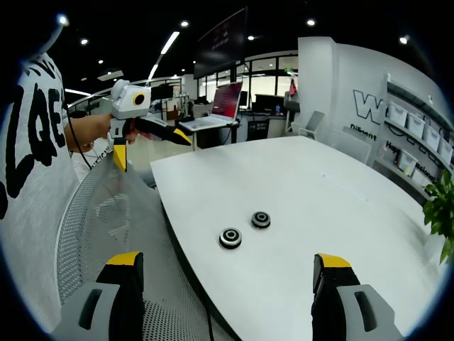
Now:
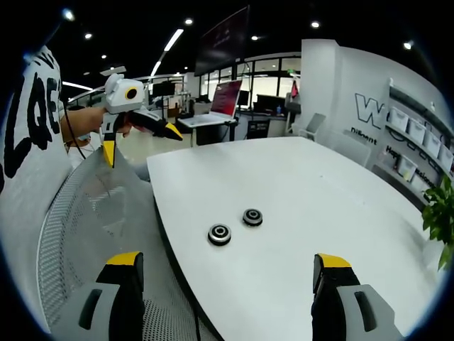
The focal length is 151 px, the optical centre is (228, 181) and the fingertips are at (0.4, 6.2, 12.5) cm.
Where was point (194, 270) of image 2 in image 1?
[208, 274]
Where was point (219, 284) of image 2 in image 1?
[231, 288]
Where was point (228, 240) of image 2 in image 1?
[238, 244]
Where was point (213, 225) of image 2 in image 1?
[224, 229]
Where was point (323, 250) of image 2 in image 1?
[324, 251]
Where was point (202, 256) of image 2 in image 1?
[214, 260]
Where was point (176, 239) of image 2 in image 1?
[187, 244]
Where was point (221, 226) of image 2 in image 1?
[232, 229]
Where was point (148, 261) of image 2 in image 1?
[160, 267]
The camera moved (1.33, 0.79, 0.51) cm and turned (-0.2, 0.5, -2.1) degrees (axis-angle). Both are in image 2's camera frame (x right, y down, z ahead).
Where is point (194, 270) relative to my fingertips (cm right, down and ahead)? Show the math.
Same point in image 1: (208, 274)
Lens distortion: too large to triangulate
Estimated depth: about 21.5 cm
Right of the camera: about -5.6 cm
Down from the camera: about 14.8 cm
Offset = (right, down, depth) - fingertips = (-5.6, 14.8, 21.5) - (0.4, 6.2, 12.5) = (-6.0, 8.6, 9.0) cm
Would the fingertips close on that exact spot? no
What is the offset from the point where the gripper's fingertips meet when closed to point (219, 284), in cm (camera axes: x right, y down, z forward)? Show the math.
Same point in image 1: (231, 288)
Lens distortion: too large to triangulate
Estimated depth: about 19.7 cm
Right of the camera: about -1.4 cm
Down from the camera: about 16.2 cm
Offset = (right, down, depth) - fingertips = (-1.4, 16.2, 19.7) - (0.4, 6.2, 12.5) = (-1.8, 10.0, 7.2) cm
Would the fingertips close on that exact spot? no
